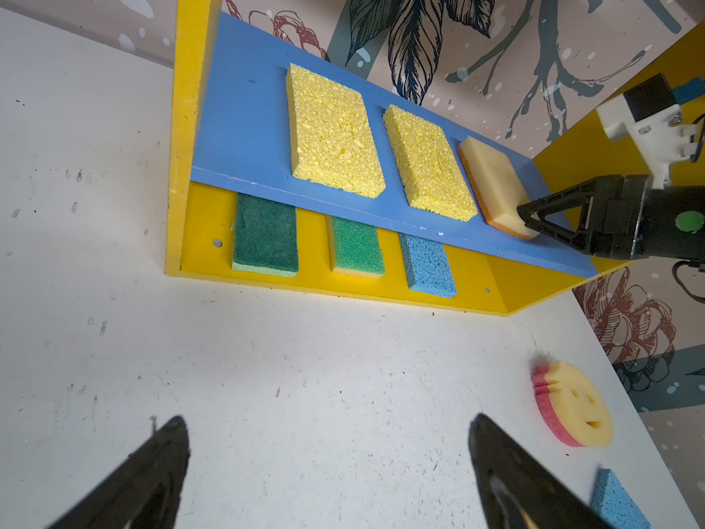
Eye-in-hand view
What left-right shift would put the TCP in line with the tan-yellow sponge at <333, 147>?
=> 0.5 cm to the right
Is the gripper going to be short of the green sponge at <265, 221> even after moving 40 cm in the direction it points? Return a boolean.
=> false
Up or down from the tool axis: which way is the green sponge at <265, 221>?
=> down
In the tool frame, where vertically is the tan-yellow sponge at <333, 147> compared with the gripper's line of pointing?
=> 5.5 cm up
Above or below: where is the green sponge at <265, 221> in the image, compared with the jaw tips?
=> above
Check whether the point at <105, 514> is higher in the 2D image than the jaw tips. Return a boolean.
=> false
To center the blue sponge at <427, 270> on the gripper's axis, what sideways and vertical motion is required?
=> 14.3 cm to the right / 11.8 cm down
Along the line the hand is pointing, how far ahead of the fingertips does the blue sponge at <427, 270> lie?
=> ~30.8 cm
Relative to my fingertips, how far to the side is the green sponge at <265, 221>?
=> 6.9 cm to the left
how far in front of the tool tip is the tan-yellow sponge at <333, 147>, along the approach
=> ~18.5 cm
